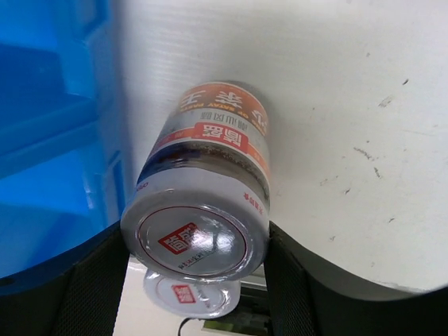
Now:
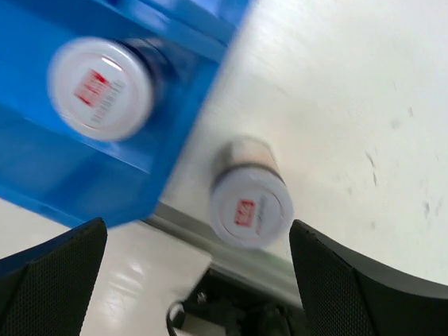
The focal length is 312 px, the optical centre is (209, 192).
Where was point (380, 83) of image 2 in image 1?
[344, 58]
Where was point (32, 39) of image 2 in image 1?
out of view
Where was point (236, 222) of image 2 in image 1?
[180, 301]
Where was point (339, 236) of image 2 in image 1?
[351, 236]
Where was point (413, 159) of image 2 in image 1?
[427, 137]
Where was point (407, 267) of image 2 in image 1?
out of view
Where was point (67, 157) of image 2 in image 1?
[29, 239]
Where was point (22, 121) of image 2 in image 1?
out of view
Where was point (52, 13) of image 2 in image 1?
out of view
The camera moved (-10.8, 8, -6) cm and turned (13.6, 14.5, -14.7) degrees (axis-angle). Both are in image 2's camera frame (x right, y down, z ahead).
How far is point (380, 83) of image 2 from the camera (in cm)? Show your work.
Match in image 1: (344, 58)
Lens distortion: small
Corrected for the turn = (344, 58) rotated by (-13.6, -14.5, 14.7) degrees = (270, 169)
Parallax in x = 270 − 380 = -110 px
Pixels from centre = 270 − 209 = 61 px
Depth = (focal length × move right − pixels from centre × move ahead) / parallax = (312 × (-10.8) − 61 × (-6)) / (-110) = (-3369.6 − (-366)) / (-110) = -3003.6 / (-110) = 27.3 cm
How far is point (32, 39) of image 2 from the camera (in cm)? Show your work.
Match in image 1: out of view, so can't triangulate
Depth by eye ≈ 26.6 cm
